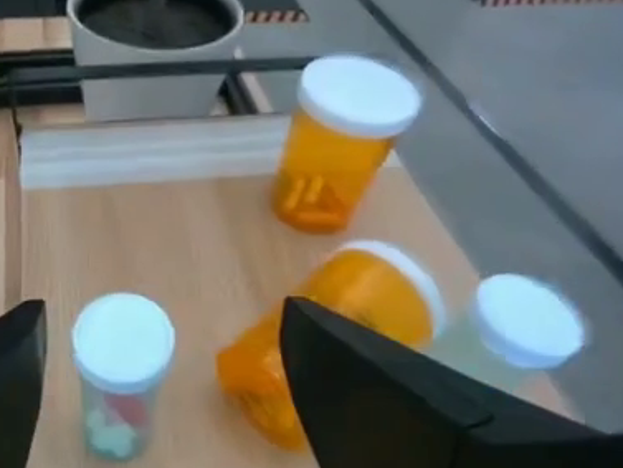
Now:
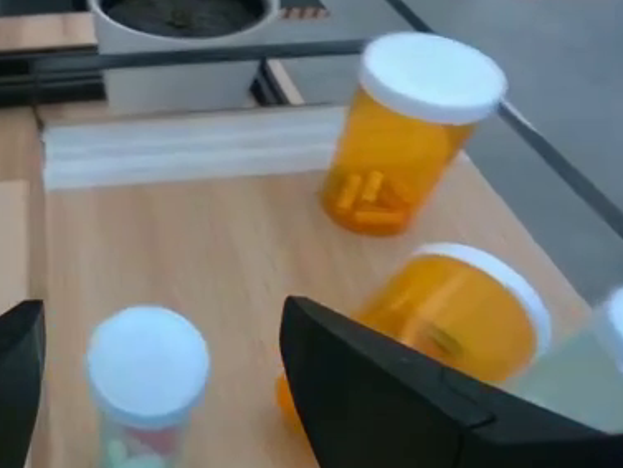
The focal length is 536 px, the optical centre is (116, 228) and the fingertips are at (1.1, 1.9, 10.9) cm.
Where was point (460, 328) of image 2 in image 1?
[374, 312]
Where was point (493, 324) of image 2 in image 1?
[399, 309]
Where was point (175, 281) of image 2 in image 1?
[139, 272]
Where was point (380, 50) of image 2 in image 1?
[314, 73]
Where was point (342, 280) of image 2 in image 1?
[284, 272]
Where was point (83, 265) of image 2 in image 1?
[56, 258]
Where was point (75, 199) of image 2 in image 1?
[49, 198]
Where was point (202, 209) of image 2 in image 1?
[165, 208]
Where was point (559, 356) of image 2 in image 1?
[448, 335]
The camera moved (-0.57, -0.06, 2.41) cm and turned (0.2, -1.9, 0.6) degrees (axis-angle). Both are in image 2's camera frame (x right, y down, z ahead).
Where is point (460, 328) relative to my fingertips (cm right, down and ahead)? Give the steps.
Same point in image 1: (374, 312)
Lens distortion: small
Without the rotation = (374, 312) rotated by (-0.2, 1.9, -0.6) degrees = (397, 312)
Parallax in x = 397 - 460 = -63 px
Pixels from centre = 397 - 116 = 281 px
Depth = (focal length × move right - pixels from centre × move ahead) / parallax = (536 × (-0.57) - 281 × 2.41) / (-63) = (-305.52 - 677.21) / (-63) = -982.73 / (-63) = 15.6 cm
Right of the camera = (x - centre x) × depth / focal length = (460 - 116) × 15.6 / 536 = 10.0 cm
Down from the camera = (y - centre y) × depth / focal length = (328 - 228) × 15.6 / 536 = 2.9 cm
From the fingertips = (right, down, depth) - fingertips = (10.0, 2.9, 15.6) - (1.1, 1.9, 10.9) = (8.9, 1.0, 4.7) cm
Between the fingers? no
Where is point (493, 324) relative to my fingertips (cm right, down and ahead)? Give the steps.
Same point in image 1: (399, 309)
Lens distortion: small
Without the rotation = (399, 309) rotated by (-0.2, 1.9, -0.6) degrees = (423, 309)
Parallax in x = 423 - 493 = -70 px
Pixels from centre = 423 - 116 = 307 px
Depth = (focal length × move right - pixels from centre × move ahead) / parallax = (536 × (-0.57) - 307 × 2.41) / (-70) = (-305.52 - 739.87) / (-70) = -1045.39 / (-70) = 14.9 cm
Right of the camera = (x - centre x) × depth / focal length = (493 - 116) × 14.9 / 536 = 10.5 cm
Down from the camera = (y - centre y) × depth / focal length = (324 - 228) × 14.9 / 536 = 2.7 cm
From the fingertips = (right, down, depth) - fingertips = (10.5, 2.7, 14.9) - (1.1, 1.9, 10.9) = (9.4, 0.8, 4.0) cm
Between the fingers? no
